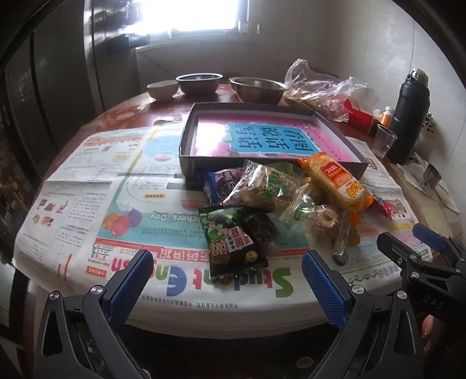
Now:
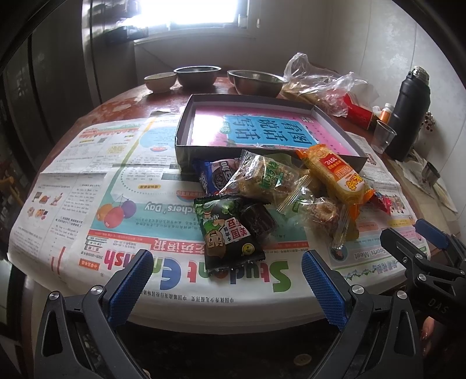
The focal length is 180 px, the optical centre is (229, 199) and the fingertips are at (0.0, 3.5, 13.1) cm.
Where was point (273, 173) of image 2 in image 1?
[274, 183]
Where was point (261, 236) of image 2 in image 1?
[264, 244]
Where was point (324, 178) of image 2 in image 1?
[324, 186]
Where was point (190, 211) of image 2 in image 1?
[194, 220]
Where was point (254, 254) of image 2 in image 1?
[258, 261]
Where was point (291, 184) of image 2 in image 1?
[293, 193]
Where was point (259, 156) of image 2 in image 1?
[261, 166]
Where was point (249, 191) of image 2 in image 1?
[252, 201]
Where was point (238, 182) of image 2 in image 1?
[241, 192]
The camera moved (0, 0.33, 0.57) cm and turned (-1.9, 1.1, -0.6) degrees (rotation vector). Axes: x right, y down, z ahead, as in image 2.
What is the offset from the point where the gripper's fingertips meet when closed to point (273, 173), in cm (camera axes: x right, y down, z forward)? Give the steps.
Match in image 1: (274, 183)
Lens distortion: small
With the camera's turn undone = (274, 183) rotated by (1.9, -1.1, 0.6) degrees = (271, 178)
Shift in y = 178 − 173 = 5 px, too small to triangulate
Depth by eye ≈ 16.6 cm
Right of the camera = (x − centre x) × depth ÷ focal length = (273 − 229) × 16.6 ÷ 180 = 4.1 cm
Down from the camera = (y − centre y) × depth ÷ focal length = (173 − 199) × 16.6 ÷ 180 = -2.4 cm
Offset = (right, down, depth) − fingertips = (4.1, -2.4, 16.6) − (0.0, 3.5, 13.1) = (4.1, -5.9, 3.5) cm
Would the fingertips close on that exact spot? no
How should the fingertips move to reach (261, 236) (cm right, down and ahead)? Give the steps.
Match in image 1: (264, 244)
Lens distortion: small
With the camera's turn undone = (264, 244) rotated by (1.9, -1.1, 0.6) degrees = (260, 238)
Shift in y = 238 − 236 = 2 px, too small to triangulate
Depth by eye ≈ 16.0 cm
Right of the camera = (x − centre x) × depth ÷ focal length = (261 − 229) × 16.0 ÷ 180 = 2.8 cm
Down from the camera = (y − centre y) × depth ÷ focal length = (236 − 199) × 16.0 ÷ 180 = 3.3 cm
Offset = (right, down, depth) − fingertips = (2.8, 3.3, 16.0) − (0.0, 3.5, 13.1) = (2.8, -0.2, 2.9) cm
Would the fingertips close on that exact spot? no
